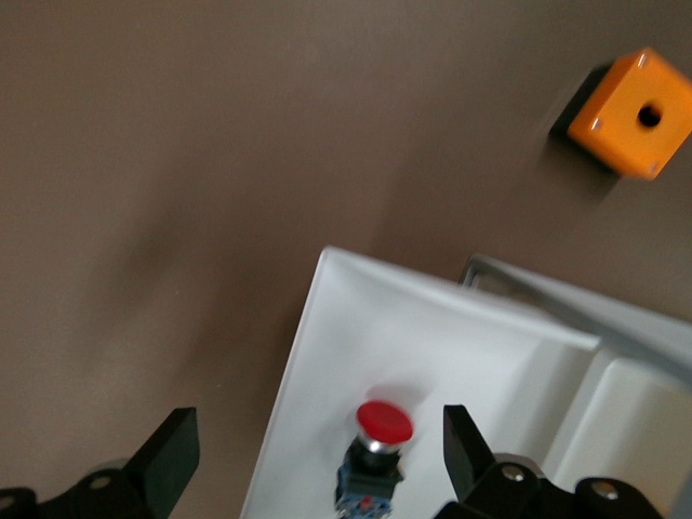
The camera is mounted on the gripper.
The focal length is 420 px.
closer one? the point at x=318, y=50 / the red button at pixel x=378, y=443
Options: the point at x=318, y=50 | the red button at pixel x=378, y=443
the red button at pixel x=378, y=443
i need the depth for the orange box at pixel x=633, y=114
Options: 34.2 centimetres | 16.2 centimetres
34.2 centimetres
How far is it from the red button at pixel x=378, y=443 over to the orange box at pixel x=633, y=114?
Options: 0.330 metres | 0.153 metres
0.330 metres
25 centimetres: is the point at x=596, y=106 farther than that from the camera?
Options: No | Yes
Yes
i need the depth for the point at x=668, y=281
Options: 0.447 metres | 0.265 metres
0.447 metres
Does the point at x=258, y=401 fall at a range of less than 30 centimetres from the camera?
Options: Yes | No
No
